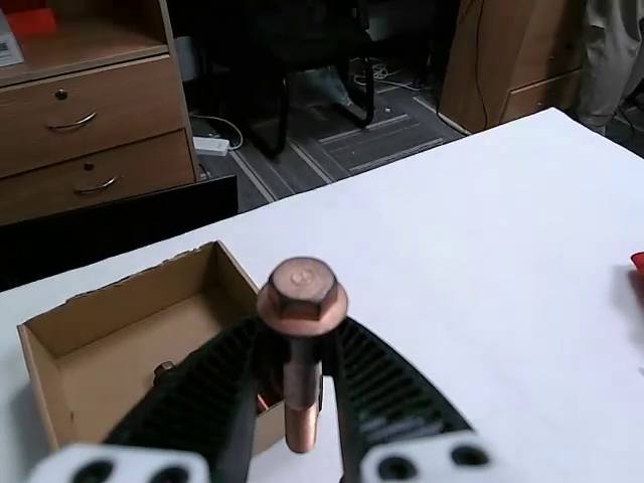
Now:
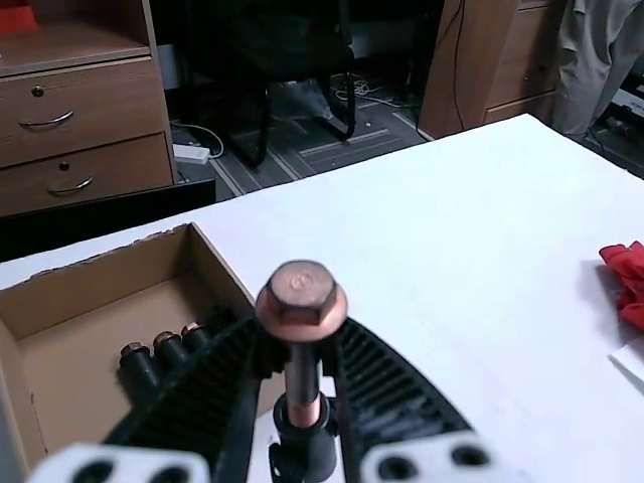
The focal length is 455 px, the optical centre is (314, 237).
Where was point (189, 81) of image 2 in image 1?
[208, 70]
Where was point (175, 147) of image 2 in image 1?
[195, 140]
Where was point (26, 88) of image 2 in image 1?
[50, 91]
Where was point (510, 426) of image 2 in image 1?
[537, 441]
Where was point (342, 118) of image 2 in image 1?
[361, 104]
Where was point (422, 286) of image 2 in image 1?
[447, 296]
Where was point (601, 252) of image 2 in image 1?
[633, 258]
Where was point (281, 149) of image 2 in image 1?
[300, 138]
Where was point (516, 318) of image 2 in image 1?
[544, 328]
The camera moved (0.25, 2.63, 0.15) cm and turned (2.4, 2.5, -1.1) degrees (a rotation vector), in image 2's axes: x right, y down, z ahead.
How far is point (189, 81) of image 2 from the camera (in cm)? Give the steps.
Same point in image 1: (208, 70)
Lens distortion: small
Corrected for the turn = (208, 70) rotated by (-2.4, -2.5, 1.1) degrees = (192, 87)
Shift in y = 87 - 81 = 6 px, too small to triangulate
Depth: about 145.6 cm
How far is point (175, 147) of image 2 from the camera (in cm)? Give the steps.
Same point in image 1: (195, 140)
Lens distortion: small
Corrected for the turn = (195, 140) rotated by (-2.4, -2.5, 1.1) degrees = (176, 156)
Shift in y = 156 - 147 = 9 px, too small to triangulate
Depth: about 134.6 cm
